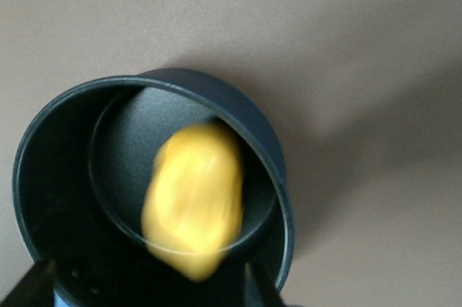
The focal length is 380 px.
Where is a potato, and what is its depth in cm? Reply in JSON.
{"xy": [194, 200], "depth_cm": 23.1}
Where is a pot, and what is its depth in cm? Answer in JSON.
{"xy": [60, 225], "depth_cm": 26.3}
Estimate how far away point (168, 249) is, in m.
0.249
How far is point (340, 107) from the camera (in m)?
0.249
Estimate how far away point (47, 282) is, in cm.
14.5
